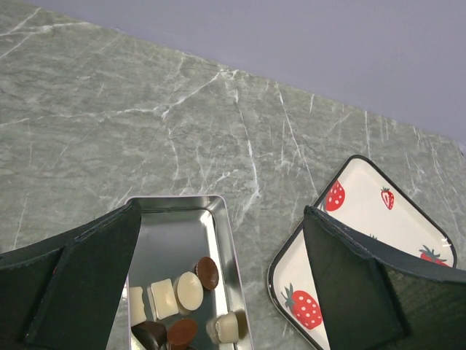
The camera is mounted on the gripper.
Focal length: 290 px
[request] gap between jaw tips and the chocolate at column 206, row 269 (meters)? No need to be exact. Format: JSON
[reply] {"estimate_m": 0.20}
